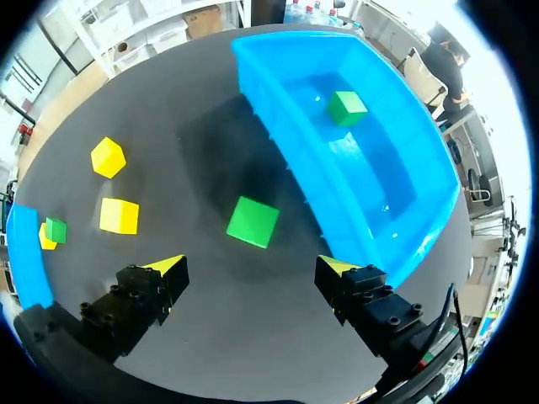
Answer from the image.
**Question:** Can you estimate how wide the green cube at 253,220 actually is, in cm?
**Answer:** roughly 3.0cm

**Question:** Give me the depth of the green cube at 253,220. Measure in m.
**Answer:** roughly 0.123m

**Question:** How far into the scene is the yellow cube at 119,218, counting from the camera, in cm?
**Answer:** roughly 12.0cm

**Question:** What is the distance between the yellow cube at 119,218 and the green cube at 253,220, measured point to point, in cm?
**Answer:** roughly 11.9cm

